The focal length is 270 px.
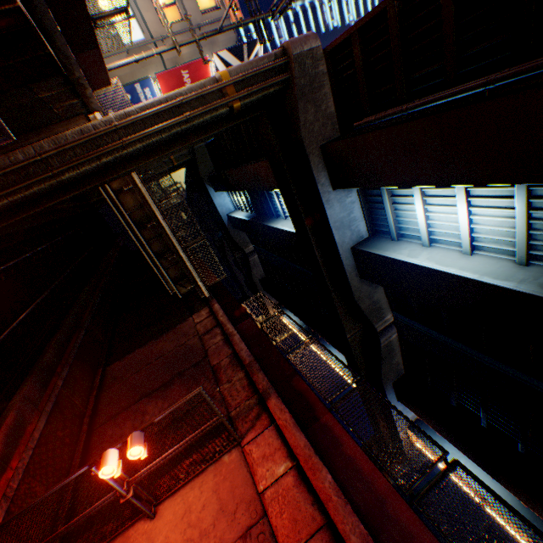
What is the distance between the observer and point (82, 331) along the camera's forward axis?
13461 millimetres

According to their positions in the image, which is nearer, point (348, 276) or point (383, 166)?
point (383, 166)

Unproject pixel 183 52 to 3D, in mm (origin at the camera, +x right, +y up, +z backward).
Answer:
(-6322, 15790, -19547)

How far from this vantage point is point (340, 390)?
289 inches

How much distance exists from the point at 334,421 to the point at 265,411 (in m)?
1.90

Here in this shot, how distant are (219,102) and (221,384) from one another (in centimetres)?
1055

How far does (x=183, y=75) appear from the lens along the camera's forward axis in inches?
810

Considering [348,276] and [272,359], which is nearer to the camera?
[272,359]

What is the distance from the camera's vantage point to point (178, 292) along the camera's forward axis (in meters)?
16.3

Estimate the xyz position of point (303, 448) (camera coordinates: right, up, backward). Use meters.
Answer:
(0.71, -3.93, -6.03)

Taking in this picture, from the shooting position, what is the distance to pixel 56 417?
8.82m

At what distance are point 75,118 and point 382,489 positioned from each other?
15.7m

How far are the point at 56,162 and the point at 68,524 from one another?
10321 mm

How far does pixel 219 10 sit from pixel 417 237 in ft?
70.9

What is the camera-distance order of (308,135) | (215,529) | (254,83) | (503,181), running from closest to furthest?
(215,529)
(503,181)
(254,83)
(308,135)

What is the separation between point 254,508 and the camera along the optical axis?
5602mm

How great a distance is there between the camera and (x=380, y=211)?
13836 millimetres

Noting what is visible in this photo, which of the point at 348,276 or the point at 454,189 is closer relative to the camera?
the point at 454,189

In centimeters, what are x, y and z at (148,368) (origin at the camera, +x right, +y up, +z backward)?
(-523, -415, -1159)

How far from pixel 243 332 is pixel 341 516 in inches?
287

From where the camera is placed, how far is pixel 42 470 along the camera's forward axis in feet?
24.1

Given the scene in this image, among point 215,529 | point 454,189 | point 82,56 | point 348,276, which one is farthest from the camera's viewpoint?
point 348,276

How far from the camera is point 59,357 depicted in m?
10.7
